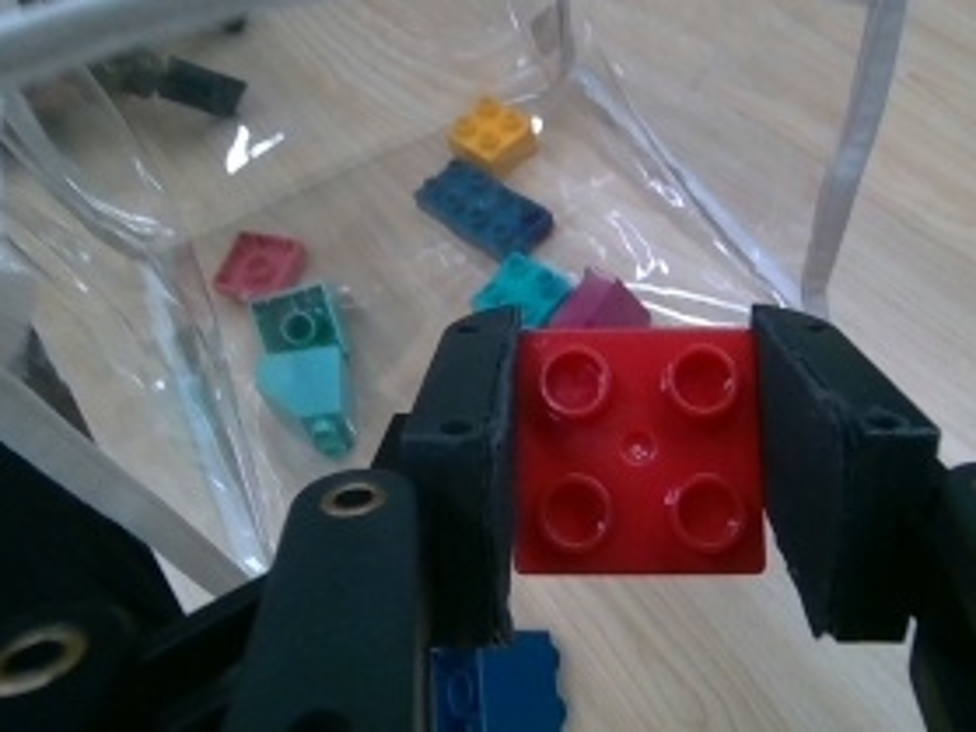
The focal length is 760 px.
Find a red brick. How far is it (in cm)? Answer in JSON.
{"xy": [634, 453], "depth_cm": 9.6}
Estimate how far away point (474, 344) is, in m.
0.092
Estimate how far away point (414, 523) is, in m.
0.065
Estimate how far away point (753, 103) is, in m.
0.396
